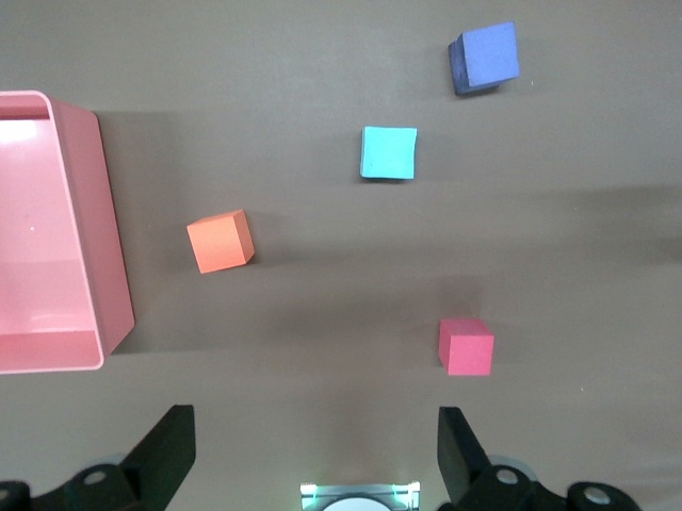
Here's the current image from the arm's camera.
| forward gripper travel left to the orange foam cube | 35.3 cm |
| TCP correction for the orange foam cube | left 14.3 cm, then up 6.0 cm |
